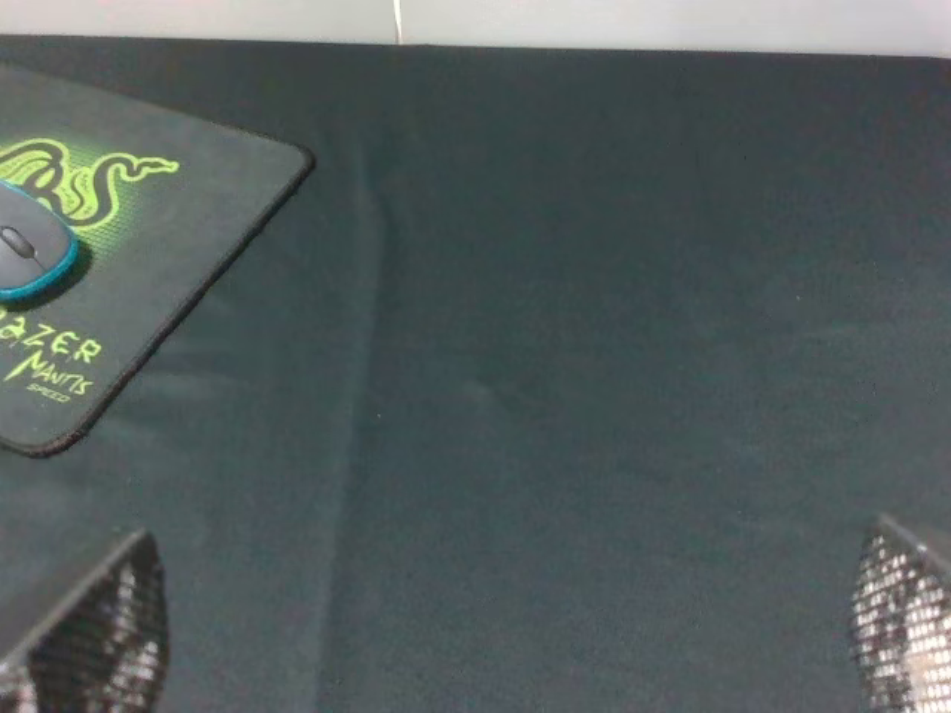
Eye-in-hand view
Report the distance the mouse lies ahead of the fingertips along the gripper's heading.
A. 14.5 inches
B. 29.9 inches
C. 61.6 inches
D. 7.0 inches
A. 14.5 inches
How much left-right adjustment before the fingers are lined up with the mouse?
A. left: 9.2 inches
B. right: 9.2 inches
A. left: 9.2 inches
